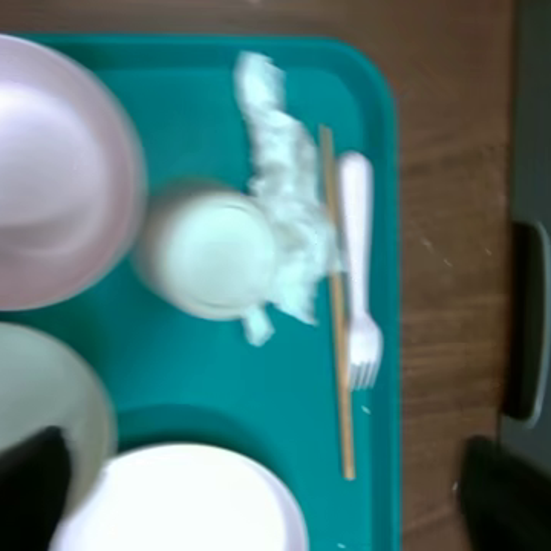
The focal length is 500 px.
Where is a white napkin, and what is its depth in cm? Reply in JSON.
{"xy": [283, 184], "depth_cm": 28.2}
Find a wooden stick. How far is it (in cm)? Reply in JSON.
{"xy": [331, 175], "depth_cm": 30.7}
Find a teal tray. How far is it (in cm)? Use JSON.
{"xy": [205, 389], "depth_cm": 31.2}
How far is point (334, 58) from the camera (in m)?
0.288
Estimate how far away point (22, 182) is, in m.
0.253
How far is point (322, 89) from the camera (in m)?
0.298
